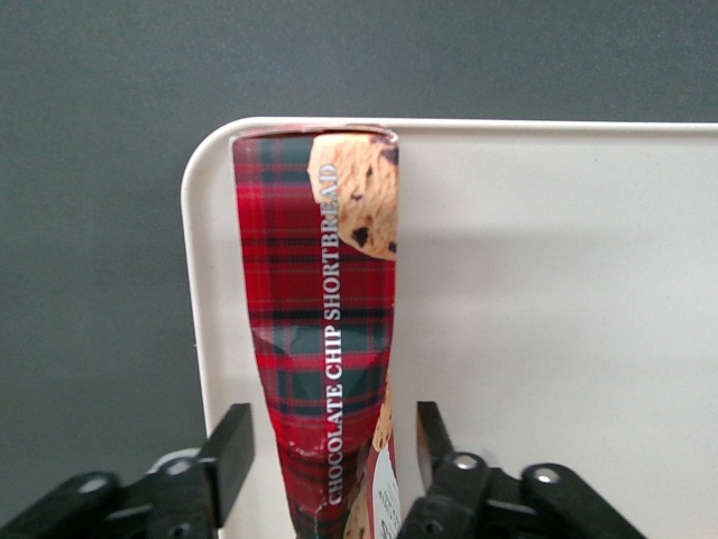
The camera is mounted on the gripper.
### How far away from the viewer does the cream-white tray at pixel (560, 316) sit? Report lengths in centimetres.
The depth is 21.0 centimetres.

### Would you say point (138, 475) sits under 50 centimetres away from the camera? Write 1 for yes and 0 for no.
1

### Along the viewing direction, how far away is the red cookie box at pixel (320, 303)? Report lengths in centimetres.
Approximately 12.5 centimetres.

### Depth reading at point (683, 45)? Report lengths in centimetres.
18.3 centimetres or so.

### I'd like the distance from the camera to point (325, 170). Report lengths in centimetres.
Point (325, 170) sits about 11.5 centimetres away.

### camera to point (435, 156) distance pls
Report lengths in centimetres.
Estimated at 18.6 centimetres.

